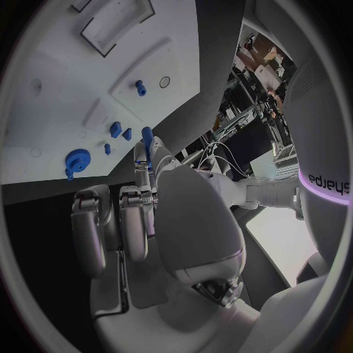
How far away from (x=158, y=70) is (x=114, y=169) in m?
0.319

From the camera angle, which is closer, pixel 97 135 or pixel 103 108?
pixel 103 108

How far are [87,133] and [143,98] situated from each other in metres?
0.123

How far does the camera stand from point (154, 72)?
127 millimetres

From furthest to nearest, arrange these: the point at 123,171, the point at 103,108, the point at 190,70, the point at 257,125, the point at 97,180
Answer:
the point at 257,125 → the point at 123,171 → the point at 97,180 → the point at 190,70 → the point at 103,108

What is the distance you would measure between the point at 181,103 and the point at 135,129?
0.139 m

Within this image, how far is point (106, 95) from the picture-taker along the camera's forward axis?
0.376ft

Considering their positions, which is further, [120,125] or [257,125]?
[257,125]

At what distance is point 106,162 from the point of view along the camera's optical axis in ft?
0.878

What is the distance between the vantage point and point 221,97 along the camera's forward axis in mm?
326

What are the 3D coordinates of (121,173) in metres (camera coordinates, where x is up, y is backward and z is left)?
(0.011, -0.410, 0.235)

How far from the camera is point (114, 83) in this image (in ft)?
0.352

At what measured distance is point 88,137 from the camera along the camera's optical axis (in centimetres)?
15.0

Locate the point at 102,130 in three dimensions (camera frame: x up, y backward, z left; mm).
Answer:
(72, -157, 140)

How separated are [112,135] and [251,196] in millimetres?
493

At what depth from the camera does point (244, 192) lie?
0.342m

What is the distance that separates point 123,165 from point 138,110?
0.750 feet

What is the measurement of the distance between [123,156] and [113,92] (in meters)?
0.209

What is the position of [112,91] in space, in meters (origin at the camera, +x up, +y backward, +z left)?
(0.105, -0.114, 0.095)

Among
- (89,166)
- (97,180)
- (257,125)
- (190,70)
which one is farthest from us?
(257,125)

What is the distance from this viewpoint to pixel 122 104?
0.478 feet

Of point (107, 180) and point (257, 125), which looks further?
point (257, 125)

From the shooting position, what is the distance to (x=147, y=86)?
0.472 feet
